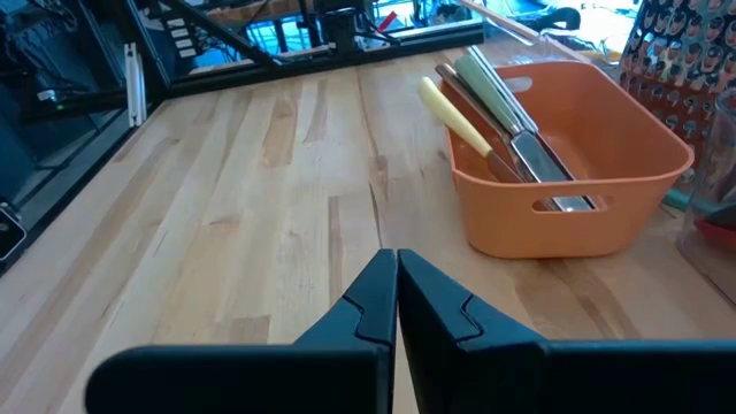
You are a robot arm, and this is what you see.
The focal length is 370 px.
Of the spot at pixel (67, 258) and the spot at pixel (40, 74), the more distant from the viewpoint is the spot at pixel (40, 74).
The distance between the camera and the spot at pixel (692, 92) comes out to 27 centimetres.
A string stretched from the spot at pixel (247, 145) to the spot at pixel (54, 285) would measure 26 centimetres.
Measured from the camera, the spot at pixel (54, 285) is 33 centimetres away.
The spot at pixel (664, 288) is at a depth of 24 centimetres.
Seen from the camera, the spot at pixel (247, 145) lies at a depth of 50 centimetres.
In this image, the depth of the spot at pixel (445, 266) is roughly 29 centimetres.
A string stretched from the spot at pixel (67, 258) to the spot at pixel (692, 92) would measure 56 centimetres.
